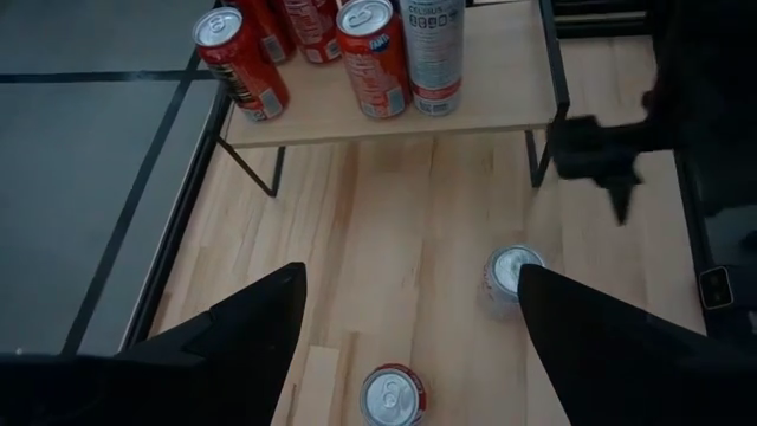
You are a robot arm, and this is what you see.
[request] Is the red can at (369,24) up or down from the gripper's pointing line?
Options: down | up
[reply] up
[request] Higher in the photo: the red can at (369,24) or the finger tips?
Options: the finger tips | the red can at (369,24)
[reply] the red can at (369,24)
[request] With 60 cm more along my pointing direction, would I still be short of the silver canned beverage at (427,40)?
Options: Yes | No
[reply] No
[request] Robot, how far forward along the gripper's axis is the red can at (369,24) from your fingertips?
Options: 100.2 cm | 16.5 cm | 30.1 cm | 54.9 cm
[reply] 30.1 cm
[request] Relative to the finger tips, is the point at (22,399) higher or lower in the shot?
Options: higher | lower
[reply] lower
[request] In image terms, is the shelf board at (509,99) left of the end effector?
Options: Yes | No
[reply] No
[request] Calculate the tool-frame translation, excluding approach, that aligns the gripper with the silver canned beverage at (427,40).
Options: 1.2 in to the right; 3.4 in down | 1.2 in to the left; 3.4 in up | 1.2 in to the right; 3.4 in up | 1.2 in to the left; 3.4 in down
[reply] 1.2 in to the right; 3.4 in up
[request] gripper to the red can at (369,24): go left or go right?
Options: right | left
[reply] left
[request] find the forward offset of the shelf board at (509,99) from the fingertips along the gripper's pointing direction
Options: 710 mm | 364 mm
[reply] 364 mm
